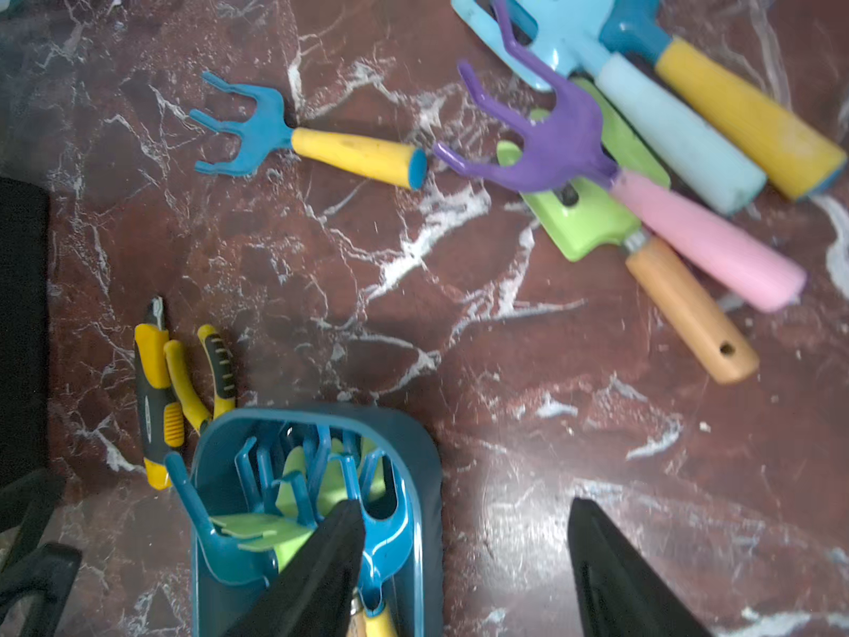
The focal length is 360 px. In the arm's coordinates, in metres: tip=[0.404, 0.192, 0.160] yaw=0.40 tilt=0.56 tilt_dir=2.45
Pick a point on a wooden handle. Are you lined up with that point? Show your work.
Wooden handle: pixel (682, 299)
Spot straight below the gripper: (527, 402)
Offset right in the picture ≈ 0.084 m
Offset up in the picture ≈ 0.062 m
Picture right, in the arm's axes = (cos(yaw), sin(yaw)) = (cos(0.40), sin(0.40)) = (0.921, 0.389)
Picture up, in the arm's axes = (-sin(yaw), cos(yaw)) = (-0.389, 0.921)
Move = offset right × picture right + offset up × picture up = 0.084 × (0.921, 0.389) + 0.062 × (-0.389, 0.921) = (0.053, 0.090) m
Target = tip + move = (0.404, 0.192) + (0.053, 0.090) = (0.457, 0.282) m
Length of the move = √(0.053² + 0.090²) = 0.104 m
Lined up (within 0.02 m)? 0.104 ≥ 0.02, so no
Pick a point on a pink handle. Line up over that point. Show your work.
Pink handle: pixel (711, 242)
Spot straight below the gripper: (527, 402)
Offset right in the picture ≈ 0.096 m
Offset up in the picture ≈ 0.089 m
Picture right, in the arm's axes = (cos(yaw), sin(yaw)) = (cos(0.40), sin(0.40)) = (0.921, 0.389)
Picture up, in the arm's axes = (-sin(yaw), cos(yaw)) = (-0.389, 0.921)
Move = offset right × picture right + offset up × picture up = 0.096 × (0.921, 0.389) + 0.089 × (-0.389, 0.921) = (0.054, 0.119) m
Target = tip + move = (0.404, 0.192) + (0.054, 0.119) = (0.458, 0.311) m
Length of the move = √(0.054² + 0.119²) = 0.131 m
Already lined up (within 0.02 m)? 0.131 ≥ 0.02, so no
